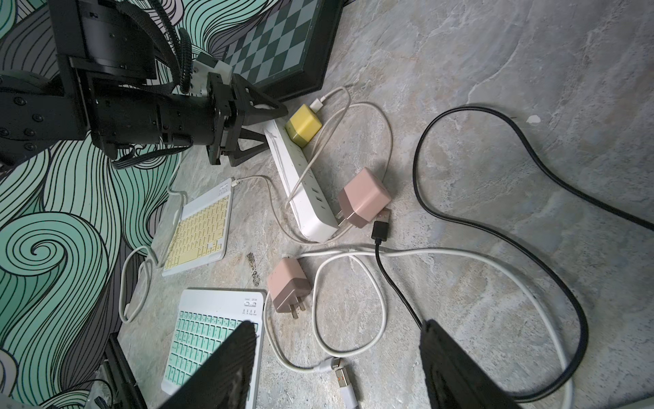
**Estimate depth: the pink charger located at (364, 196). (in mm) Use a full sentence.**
From the lens, the pink charger located at (364, 196) is about 224 mm away.

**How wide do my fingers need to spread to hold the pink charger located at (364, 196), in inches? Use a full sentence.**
To fit around the pink charger located at (364, 196), the fingers should spread 1.9 in.

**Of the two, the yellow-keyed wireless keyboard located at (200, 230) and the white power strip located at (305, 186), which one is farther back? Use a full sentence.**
Between the white power strip located at (305, 186) and the yellow-keyed wireless keyboard located at (200, 230), the one that lies farther from the camera is the yellow-keyed wireless keyboard.

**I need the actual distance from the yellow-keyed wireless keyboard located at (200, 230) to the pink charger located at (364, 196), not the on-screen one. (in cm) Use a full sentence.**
The estimated distance from the pink charger located at (364, 196) to the yellow-keyed wireless keyboard located at (200, 230) is 39.4 cm.

